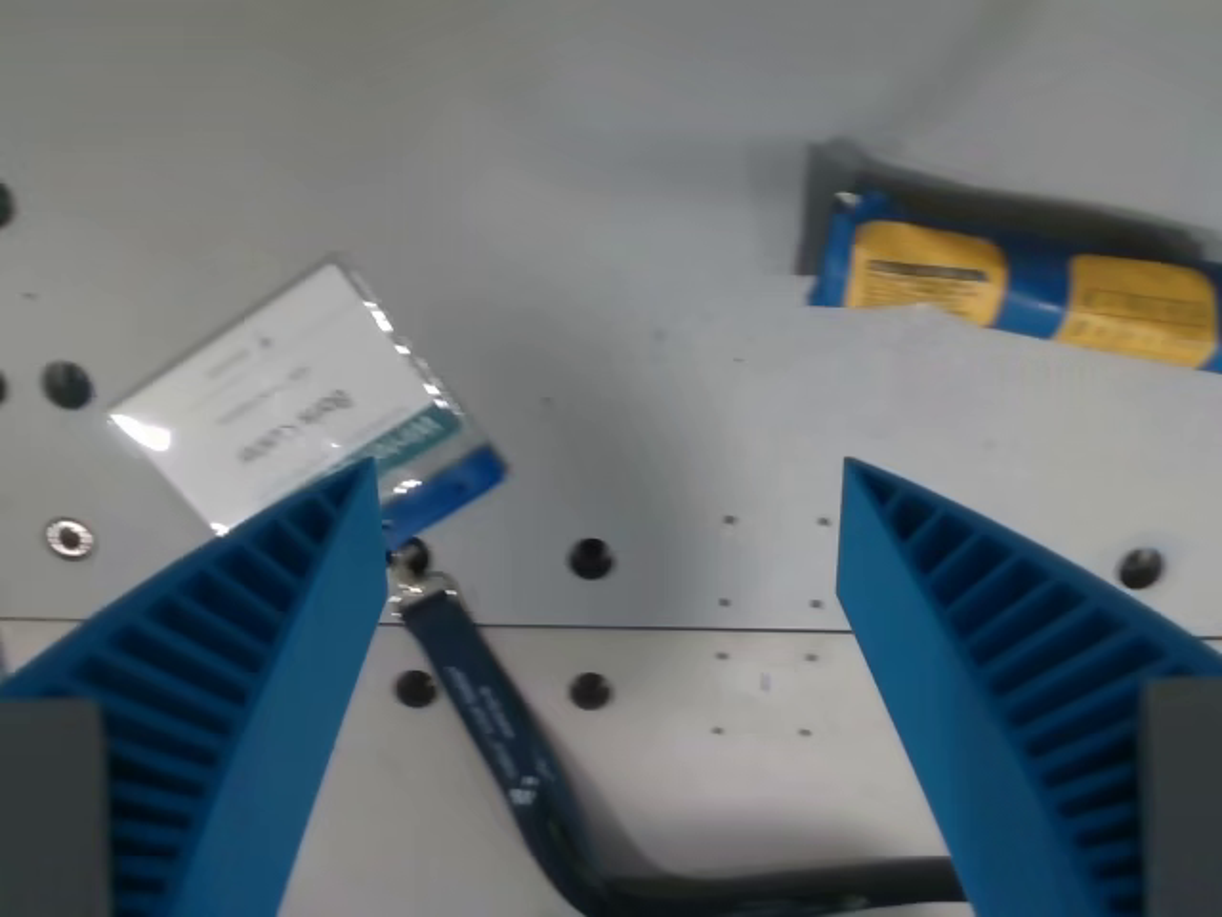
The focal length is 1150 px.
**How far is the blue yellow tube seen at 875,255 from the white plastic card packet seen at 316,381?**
approximately 20.1 cm

